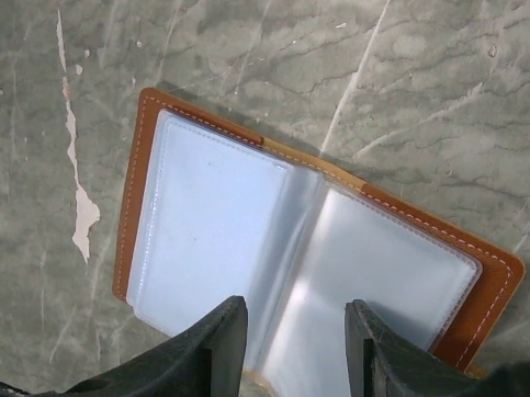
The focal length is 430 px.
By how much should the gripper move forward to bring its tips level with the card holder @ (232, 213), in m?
0.036 m.
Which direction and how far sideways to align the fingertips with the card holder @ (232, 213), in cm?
2.8 cm to the left.
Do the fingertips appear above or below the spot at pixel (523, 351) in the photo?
Above.
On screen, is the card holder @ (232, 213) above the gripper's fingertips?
Yes.
